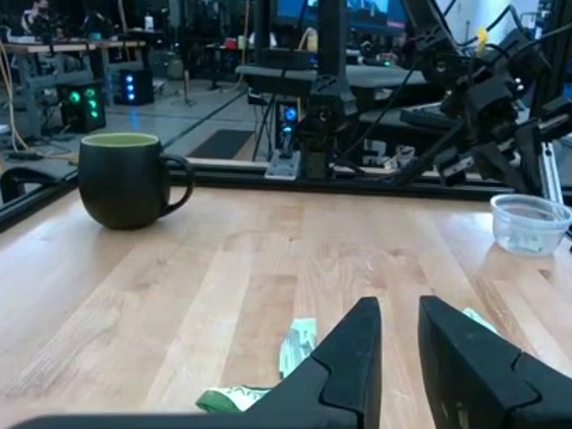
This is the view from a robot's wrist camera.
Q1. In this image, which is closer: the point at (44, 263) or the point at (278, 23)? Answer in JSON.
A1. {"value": "point at (44, 263)"}

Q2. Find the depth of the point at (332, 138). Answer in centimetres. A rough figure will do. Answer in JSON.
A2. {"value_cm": 72}

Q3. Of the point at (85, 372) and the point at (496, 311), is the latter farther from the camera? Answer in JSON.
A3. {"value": true}

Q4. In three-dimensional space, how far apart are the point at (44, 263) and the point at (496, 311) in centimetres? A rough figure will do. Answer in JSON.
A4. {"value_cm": 46}

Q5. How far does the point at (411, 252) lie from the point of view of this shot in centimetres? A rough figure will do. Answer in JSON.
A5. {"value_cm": 54}

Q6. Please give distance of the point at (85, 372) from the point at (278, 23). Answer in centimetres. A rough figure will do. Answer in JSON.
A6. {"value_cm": 102}

